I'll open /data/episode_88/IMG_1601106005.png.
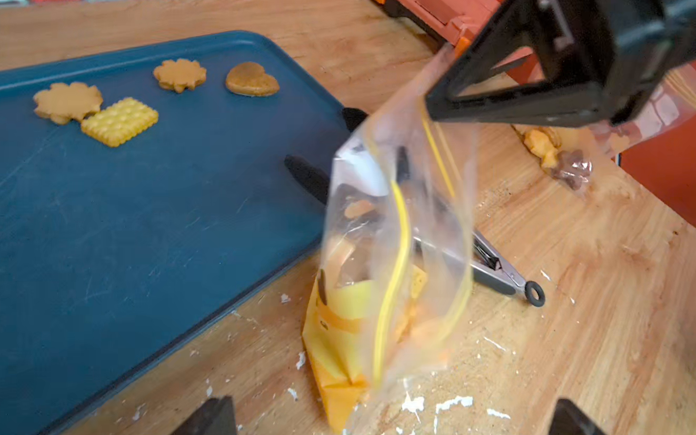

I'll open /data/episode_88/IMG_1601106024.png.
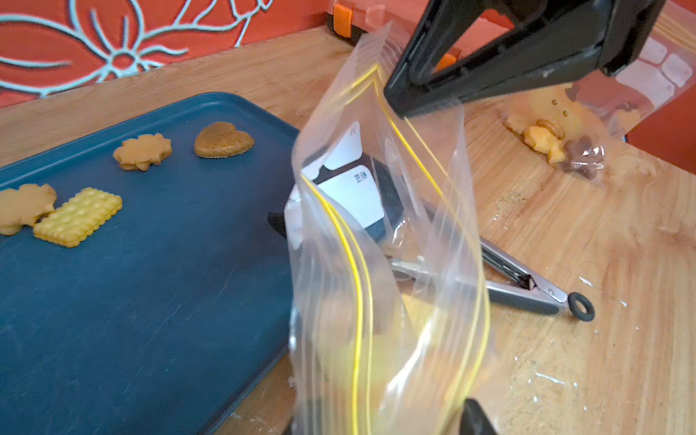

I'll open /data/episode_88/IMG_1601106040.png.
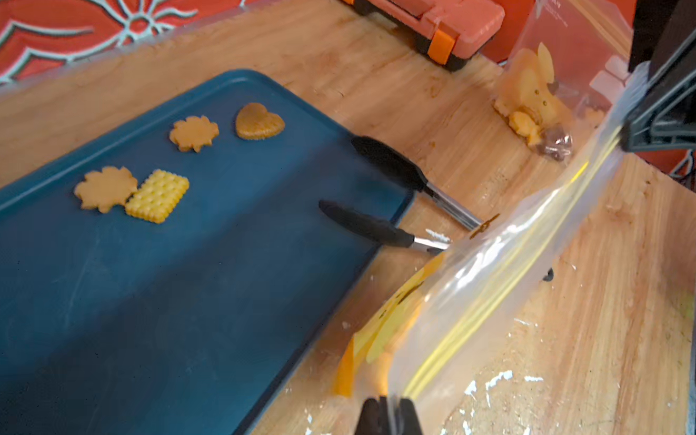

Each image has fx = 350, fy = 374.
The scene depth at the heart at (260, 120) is 0.406 m.
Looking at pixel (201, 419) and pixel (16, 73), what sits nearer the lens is pixel (201, 419).
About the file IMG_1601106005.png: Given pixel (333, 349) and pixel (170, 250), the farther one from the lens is pixel (170, 250).
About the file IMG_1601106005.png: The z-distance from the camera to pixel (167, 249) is 0.273 m.
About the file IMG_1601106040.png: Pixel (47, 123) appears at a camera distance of 0.382 m.
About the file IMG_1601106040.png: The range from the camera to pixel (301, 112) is 0.442 m.
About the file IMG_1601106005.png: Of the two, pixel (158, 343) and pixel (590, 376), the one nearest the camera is pixel (158, 343).
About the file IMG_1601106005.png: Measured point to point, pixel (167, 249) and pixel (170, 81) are 0.170 m apart.
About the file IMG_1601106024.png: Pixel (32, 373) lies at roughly 0.222 m from the camera.
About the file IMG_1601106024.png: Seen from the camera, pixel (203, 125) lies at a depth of 0.394 m.
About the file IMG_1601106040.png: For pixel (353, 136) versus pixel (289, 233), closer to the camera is pixel (289, 233).
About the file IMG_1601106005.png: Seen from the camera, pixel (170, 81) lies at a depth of 0.358 m.
